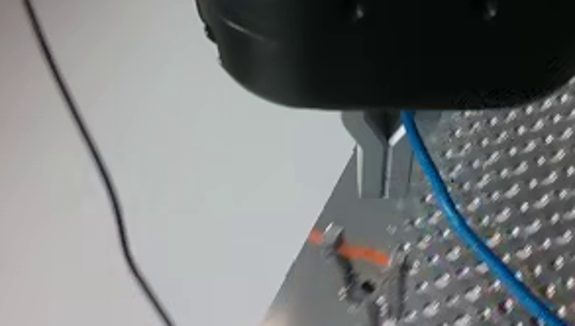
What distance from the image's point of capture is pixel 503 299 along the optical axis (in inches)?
14.10

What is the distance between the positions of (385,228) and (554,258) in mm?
108

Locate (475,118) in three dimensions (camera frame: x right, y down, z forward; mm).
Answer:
(139, -33, 429)

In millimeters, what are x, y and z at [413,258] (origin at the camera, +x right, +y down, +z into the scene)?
(81, 62, 381)

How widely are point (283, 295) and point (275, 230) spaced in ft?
0.162

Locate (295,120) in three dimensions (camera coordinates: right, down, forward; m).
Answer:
(0.006, -0.033, 0.463)

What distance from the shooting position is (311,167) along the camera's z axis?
1.432 ft

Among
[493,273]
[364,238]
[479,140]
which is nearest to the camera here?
[493,273]

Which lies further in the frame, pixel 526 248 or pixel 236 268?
pixel 236 268

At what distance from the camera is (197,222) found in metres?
0.426

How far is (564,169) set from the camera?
39.8 cm

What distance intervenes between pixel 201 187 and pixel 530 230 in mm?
232

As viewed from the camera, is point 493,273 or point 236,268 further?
point 236,268

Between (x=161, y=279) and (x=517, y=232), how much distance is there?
0.778 ft

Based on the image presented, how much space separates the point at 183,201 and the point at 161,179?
27 mm

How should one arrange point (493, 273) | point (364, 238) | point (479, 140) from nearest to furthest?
1. point (493, 273)
2. point (364, 238)
3. point (479, 140)

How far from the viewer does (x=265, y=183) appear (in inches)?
17.12

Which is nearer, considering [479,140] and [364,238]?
[364,238]

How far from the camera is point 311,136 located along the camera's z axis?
45.2 centimetres

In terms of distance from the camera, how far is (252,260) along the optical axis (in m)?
0.405

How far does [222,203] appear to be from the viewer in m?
0.432

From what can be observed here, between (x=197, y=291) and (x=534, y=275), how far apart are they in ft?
0.710

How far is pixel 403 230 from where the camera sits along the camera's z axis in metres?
0.393
